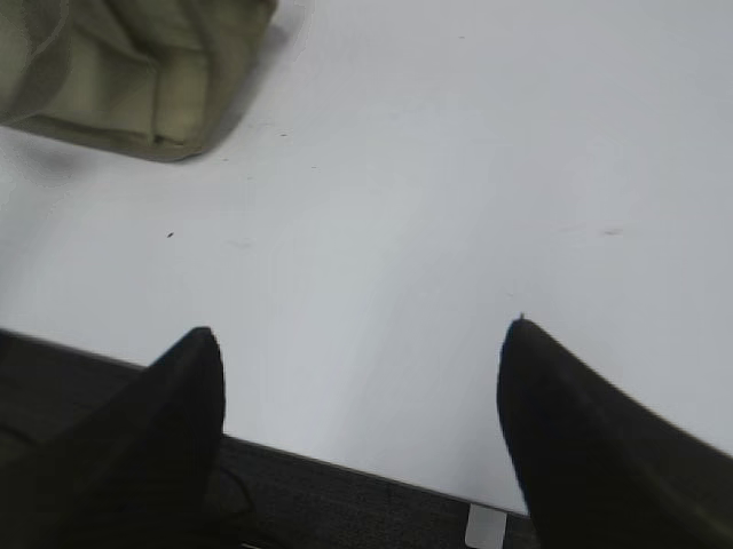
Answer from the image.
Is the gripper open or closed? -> It's open.
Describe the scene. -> A mostly bare white surface with a few small dark marks fills most of the view. An olive-brown item that looks like fabric sits in the upper left corner. Two dark gripper fingers reach in from the bottom, and the area beyond the surface's near edge is dark.
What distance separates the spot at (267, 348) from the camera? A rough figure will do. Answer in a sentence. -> The spot at (267, 348) appears at a camera distance of 13 inches.
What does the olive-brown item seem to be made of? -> Fabric, by the look of it.
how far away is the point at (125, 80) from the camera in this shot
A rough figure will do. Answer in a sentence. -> The photo places the point at (125, 80) at a depth of 14 inches.
